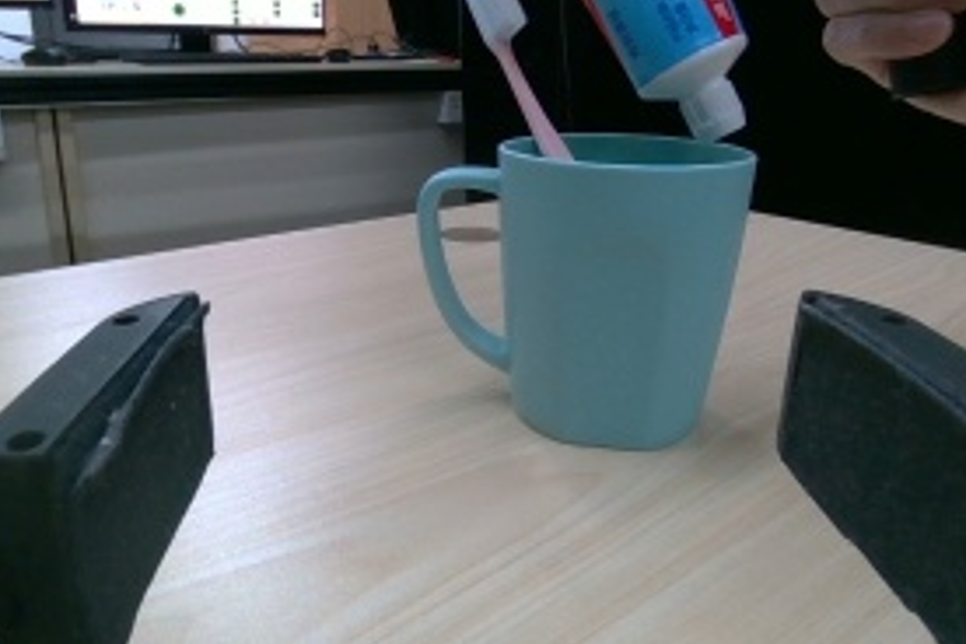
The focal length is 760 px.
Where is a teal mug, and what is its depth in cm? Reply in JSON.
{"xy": [624, 218], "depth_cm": 23.2}
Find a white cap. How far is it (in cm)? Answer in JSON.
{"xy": [712, 106], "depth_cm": 24.6}
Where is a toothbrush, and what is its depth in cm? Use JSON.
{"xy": [495, 5], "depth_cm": 29.3}
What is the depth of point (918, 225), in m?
0.889
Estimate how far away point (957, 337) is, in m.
0.373
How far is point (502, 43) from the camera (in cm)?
29.6
